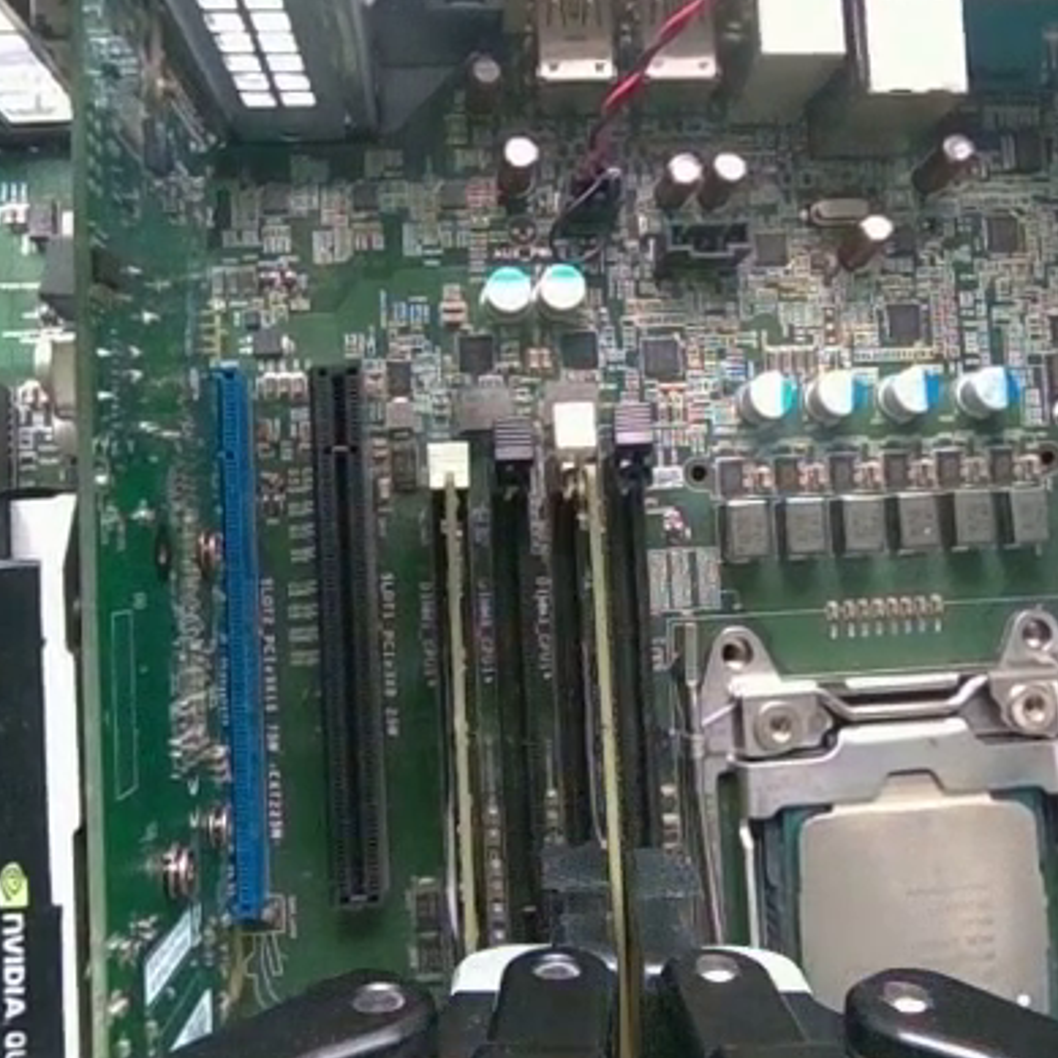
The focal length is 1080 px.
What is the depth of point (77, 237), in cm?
11.9
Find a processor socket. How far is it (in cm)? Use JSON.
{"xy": [917, 890], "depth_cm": 18.5}
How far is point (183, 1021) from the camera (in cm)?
14.0
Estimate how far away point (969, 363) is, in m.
0.200
